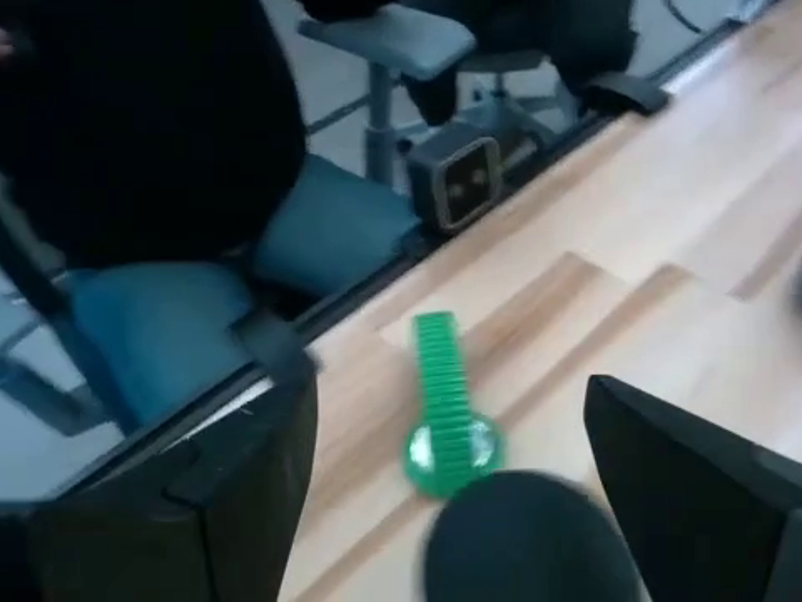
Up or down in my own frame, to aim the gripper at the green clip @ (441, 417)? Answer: down
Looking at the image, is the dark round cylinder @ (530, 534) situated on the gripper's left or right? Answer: right
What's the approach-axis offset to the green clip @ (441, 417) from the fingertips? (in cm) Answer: 8.8
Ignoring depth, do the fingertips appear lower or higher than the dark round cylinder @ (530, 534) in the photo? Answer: higher
